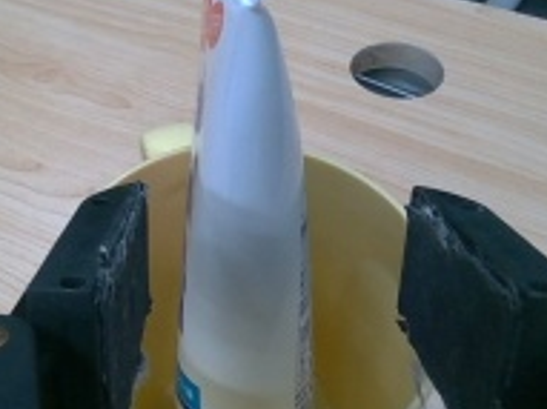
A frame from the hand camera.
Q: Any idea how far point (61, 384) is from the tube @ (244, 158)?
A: About 5.1 cm apart.
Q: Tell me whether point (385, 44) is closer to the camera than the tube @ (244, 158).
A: No.
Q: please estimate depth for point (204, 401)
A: Around 14.2 cm.
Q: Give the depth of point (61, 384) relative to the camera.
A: Point (61, 384) sits about 7.5 cm away.
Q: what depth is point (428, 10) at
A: Point (428, 10) sits about 38.5 cm away.
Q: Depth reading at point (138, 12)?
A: About 38.2 cm.
